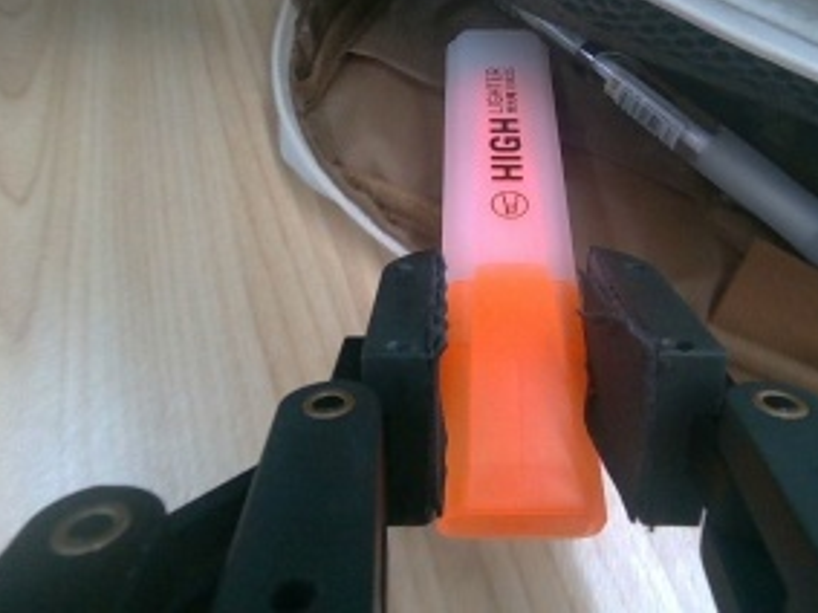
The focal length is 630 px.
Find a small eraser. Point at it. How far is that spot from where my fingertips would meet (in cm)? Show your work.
Where the fingertips would meet: at (508, 301), depth ≈ 11.2 cm
Small eraser: at (790, 305), depth ≈ 13.6 cm
Forward = object depth - fingertip depth = 13.6 - 11.2 = 2.4 cm
Right of the fingertips ≈ 6.3 cm
Down from the fingertips ≈ 0.2 cm
Distance = √(forward² + right² + down²) = √(2.4² + 6.3² + 0.2²) = 6.7 cm
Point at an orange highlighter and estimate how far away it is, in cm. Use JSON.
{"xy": [524, 490], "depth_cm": 7.3}
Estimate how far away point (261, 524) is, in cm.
5.2
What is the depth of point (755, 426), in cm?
6.3
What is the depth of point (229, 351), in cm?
14.6
